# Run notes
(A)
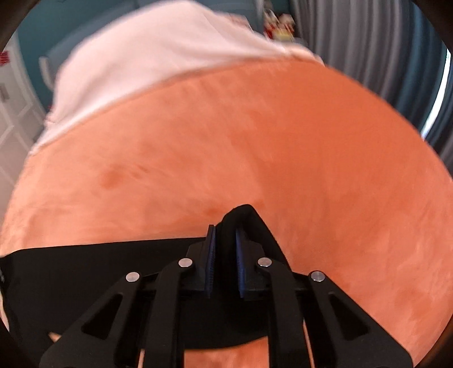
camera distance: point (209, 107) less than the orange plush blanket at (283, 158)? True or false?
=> False
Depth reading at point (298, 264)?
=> Roughly 6.2 in from the viewpoint.
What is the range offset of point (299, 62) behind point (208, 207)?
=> 13.6 in more distance.
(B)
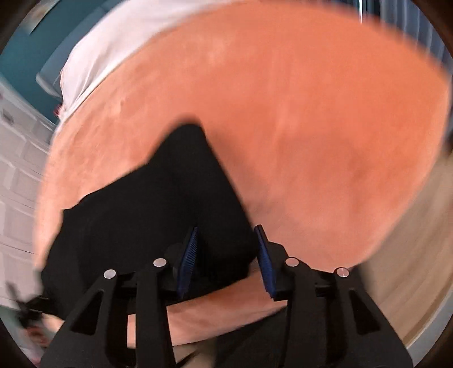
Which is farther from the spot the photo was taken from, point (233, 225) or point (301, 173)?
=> Point (301, 173) is more distant.
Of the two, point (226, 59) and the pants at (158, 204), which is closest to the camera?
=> Going with the pants at (158, 204).
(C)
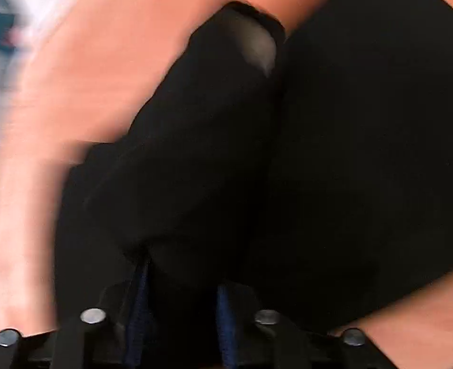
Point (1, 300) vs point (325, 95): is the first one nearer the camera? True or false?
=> False
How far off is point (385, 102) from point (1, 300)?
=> About 26.7 in, straight-line.
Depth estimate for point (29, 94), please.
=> Its depth is about 26.6 in.
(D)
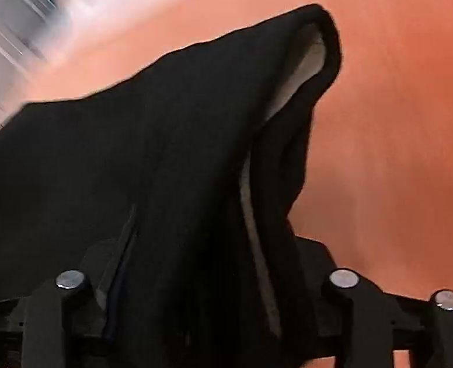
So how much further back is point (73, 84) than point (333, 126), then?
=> Estimated 12.8 in.
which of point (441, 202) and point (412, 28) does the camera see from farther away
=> Point (412, 28) sits farther back.
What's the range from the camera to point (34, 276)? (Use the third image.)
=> 13.8 in.
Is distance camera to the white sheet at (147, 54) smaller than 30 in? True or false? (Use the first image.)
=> True
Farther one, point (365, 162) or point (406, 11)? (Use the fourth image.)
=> Point (406, 11) is the more distant one.
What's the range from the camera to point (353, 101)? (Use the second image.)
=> Depth: 6.4 in.
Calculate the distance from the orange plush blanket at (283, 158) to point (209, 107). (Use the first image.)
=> Looks like 8.4 in.
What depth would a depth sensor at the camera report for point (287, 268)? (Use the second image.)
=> I'd say 2.8 in.
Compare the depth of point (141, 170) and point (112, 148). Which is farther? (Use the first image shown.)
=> Point (112, 148) is further.
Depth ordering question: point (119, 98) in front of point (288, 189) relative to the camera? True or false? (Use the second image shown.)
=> False
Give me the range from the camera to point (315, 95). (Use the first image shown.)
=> Approximately 14.4 in.
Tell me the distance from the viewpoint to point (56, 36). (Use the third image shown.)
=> Roughly 27.2 in from the viewpoint.
